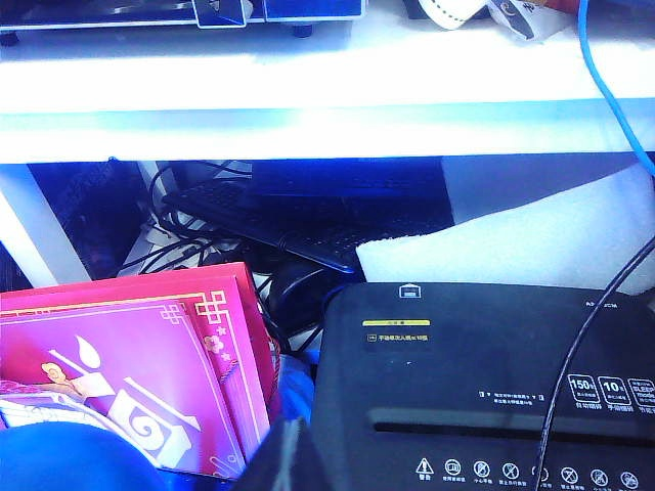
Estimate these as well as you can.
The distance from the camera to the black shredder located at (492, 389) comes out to 41.5 centimetres.
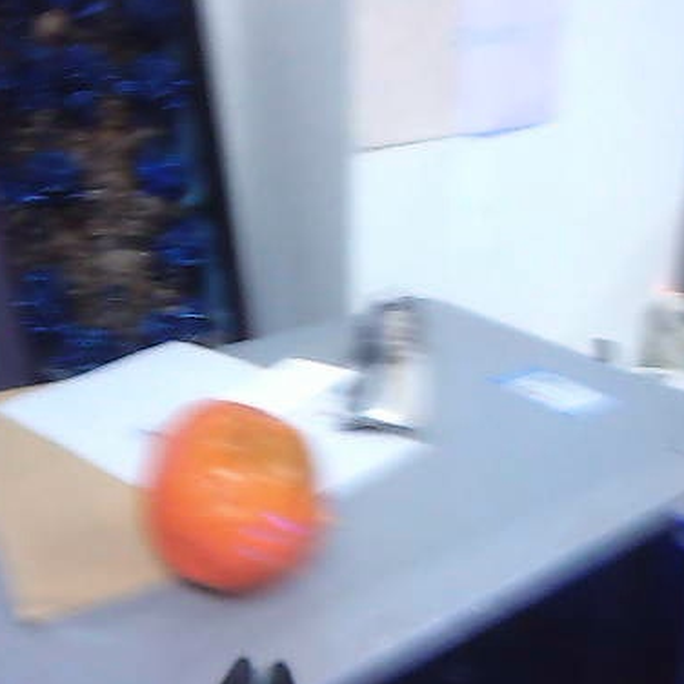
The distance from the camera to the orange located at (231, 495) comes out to 31.4 centimetres.
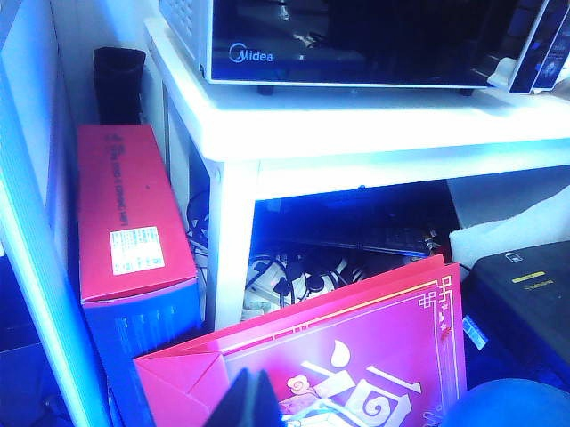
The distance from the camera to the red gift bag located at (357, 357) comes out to 50.3 centimetres.
